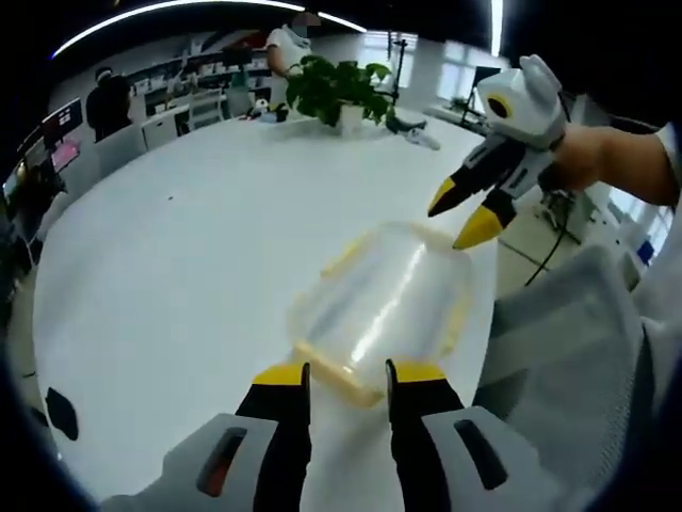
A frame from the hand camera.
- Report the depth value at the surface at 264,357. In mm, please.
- Looks like 188 mm.
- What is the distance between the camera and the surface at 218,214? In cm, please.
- I'd estimate 32.4 cm.
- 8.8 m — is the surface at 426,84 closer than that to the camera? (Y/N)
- Y
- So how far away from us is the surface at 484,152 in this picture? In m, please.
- 0.191 m, roughly.
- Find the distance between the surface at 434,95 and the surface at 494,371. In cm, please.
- Close to 540.0 cm.
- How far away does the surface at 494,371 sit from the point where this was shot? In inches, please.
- It's roughly 7.8 in from the lens.
